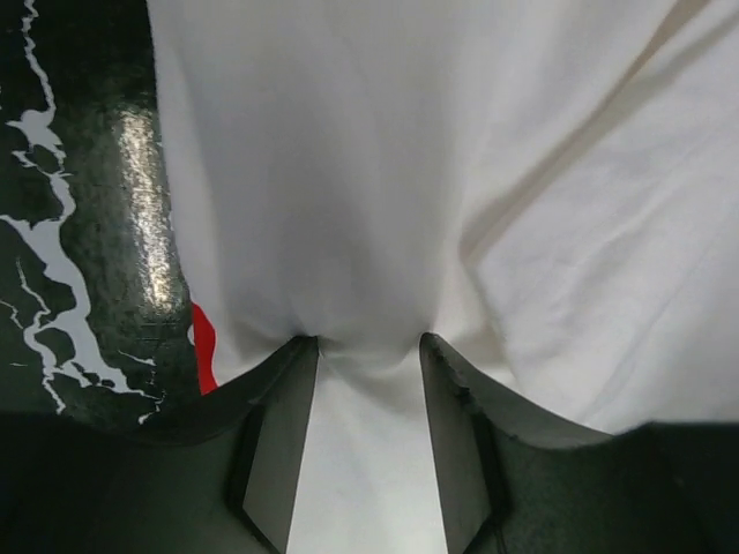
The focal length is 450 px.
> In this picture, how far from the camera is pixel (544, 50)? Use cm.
12.1 cm
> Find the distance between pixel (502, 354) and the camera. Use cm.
16.5 cm
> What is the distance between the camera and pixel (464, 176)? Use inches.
5.3 in
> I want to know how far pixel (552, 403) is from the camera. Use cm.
17.2 cm
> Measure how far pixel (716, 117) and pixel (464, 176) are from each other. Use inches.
3.2 in
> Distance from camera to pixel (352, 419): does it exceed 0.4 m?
no
